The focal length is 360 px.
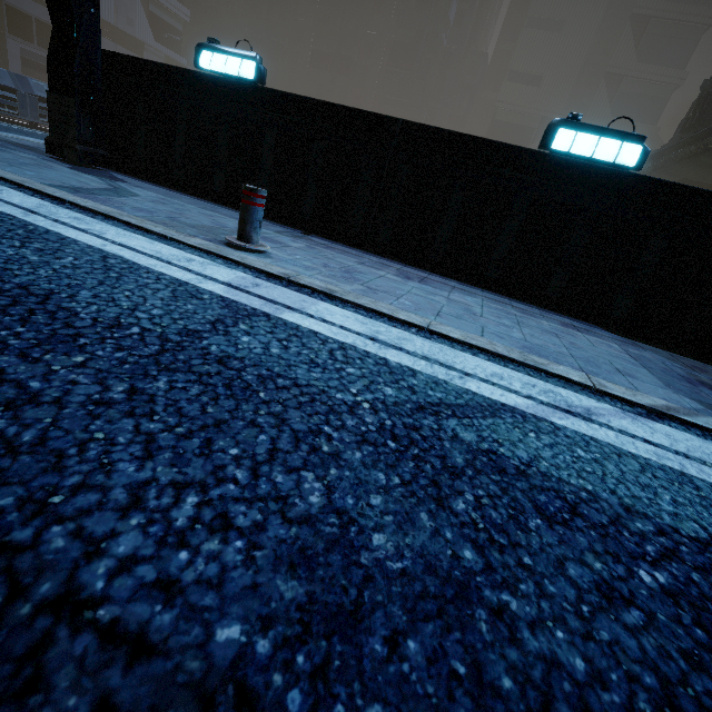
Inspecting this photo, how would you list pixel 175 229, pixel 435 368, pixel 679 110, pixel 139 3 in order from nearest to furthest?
pixel 435 368
pixel 175 229
pixel 139 3
pixel 679 110

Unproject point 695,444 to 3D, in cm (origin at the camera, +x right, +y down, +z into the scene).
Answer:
(200, 52, 209)

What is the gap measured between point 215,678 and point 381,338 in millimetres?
1888

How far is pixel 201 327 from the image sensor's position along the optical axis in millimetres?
1785

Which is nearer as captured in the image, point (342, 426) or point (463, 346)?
point (342, 426)

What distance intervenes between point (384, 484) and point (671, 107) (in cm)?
11077

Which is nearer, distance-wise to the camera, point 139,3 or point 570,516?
point 570,516

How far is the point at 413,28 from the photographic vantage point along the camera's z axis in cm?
4838

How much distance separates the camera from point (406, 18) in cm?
4816

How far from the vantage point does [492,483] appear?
127 centimetres

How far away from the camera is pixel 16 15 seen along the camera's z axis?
36281 mm

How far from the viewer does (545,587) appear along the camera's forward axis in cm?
93

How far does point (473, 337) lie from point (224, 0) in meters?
81.1

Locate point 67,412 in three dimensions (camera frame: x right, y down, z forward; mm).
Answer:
(-849, 165, 1047)

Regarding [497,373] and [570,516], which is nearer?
[570,516]

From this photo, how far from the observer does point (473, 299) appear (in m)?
4.54

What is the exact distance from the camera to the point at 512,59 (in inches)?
1913

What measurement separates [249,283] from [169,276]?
543 mm

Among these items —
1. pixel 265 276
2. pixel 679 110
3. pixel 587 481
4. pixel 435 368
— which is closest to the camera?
pixel 587 481

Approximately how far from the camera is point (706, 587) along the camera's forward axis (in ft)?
3.54

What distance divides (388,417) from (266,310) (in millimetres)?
1163

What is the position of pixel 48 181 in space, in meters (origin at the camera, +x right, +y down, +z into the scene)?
(-3.67, -2.08, 4.25)

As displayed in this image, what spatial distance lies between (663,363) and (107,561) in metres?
5.20
